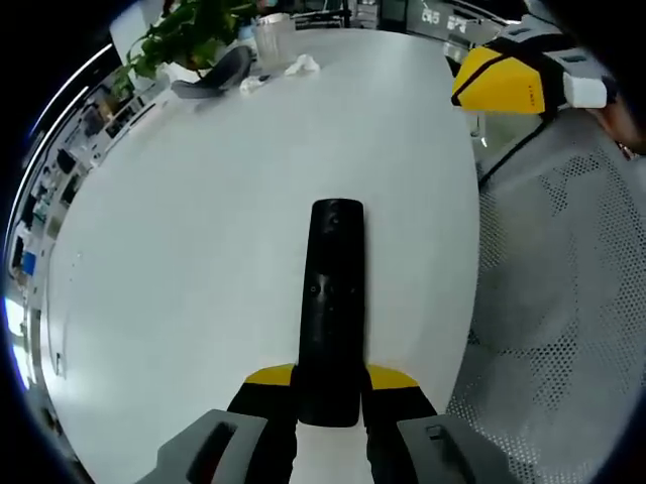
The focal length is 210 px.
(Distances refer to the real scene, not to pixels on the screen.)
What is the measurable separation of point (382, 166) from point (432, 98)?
208 millimetres

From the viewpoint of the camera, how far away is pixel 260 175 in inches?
7.22

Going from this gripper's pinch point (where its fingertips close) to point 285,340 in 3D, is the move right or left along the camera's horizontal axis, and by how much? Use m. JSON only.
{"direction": "left", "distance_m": 0.030}

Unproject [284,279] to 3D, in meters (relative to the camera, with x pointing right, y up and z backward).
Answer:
(-0.035, -0.014, -0.147)

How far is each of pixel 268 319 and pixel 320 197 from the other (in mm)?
103

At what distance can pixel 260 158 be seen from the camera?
193 mm

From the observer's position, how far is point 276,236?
159 mm

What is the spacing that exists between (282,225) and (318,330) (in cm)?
9.0

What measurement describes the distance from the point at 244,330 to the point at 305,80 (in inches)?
14.98

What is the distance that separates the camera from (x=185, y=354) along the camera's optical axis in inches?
5.04

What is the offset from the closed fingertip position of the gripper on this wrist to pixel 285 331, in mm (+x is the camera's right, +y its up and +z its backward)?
(-30, 3, -10)

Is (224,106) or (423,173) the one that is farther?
(224,106)

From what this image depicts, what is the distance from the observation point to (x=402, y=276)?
14.3 centimetres

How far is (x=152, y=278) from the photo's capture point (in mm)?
152

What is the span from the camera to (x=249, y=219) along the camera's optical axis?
0.167 metres

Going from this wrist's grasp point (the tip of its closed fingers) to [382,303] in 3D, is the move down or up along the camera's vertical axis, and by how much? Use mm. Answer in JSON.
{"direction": "up", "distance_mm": 21}

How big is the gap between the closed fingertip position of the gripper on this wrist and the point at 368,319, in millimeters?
29

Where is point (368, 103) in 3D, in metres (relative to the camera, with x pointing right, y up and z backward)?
(0.046, 0.207, -0.225)

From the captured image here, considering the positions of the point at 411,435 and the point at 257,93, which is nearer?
the point at 411,435

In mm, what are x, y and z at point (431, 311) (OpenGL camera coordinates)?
(67, -36, -133)

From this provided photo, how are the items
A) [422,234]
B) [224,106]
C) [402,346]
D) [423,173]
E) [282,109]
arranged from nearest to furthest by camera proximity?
[402,346] < [422,234] < [423,173] < [282,109] < [224,106]

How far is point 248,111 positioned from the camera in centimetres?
23.7

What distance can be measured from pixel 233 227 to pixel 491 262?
22.6 cm

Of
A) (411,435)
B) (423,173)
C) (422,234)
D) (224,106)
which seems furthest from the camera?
(224,106)

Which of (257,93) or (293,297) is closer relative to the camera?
(293,297)

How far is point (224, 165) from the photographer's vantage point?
195 mm

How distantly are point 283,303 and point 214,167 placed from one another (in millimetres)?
174
